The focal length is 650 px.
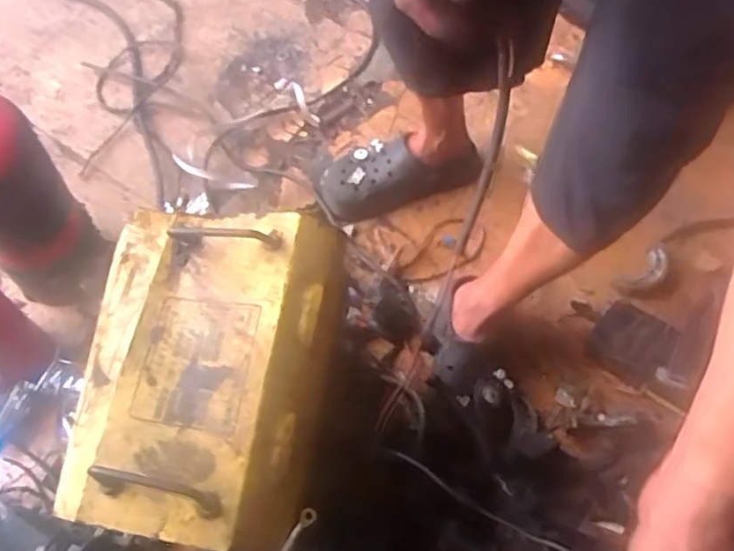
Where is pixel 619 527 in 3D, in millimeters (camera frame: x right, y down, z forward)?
(305, 307, 786)

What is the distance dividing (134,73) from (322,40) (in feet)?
1.090

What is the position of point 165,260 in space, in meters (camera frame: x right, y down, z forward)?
(-0.179, -0.013, 0.566)

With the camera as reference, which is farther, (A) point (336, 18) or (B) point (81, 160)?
(A) point (336, 18)

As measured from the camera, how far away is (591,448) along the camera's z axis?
831 millimetres

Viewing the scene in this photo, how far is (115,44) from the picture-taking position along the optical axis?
44.23 inches

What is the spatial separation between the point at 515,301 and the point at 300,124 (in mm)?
459

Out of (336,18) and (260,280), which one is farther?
(336,18)

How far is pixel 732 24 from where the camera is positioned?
43.4 centimetres

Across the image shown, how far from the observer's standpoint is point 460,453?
831 millimetres

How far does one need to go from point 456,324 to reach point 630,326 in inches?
9.47

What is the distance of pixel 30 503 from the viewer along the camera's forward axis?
0.769 metres

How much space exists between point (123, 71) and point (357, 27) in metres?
0.419

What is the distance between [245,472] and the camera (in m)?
0.480

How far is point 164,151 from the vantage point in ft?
3.411

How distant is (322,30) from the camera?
3.923 feet

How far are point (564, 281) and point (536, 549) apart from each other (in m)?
0.404

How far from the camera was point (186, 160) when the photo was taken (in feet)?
3.327

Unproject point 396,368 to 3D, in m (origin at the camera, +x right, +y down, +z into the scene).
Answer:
(0.040, 0.128, 0.884)

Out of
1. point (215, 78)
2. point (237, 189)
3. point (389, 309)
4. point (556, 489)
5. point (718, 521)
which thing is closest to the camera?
point (718, 521)

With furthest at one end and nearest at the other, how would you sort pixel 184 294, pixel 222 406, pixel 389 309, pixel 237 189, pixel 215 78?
pixel 215 78, pixel 237 189, pixel 389 309, pixel 184 294, pixel 222 406

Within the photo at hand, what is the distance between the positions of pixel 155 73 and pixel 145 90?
0.052 m
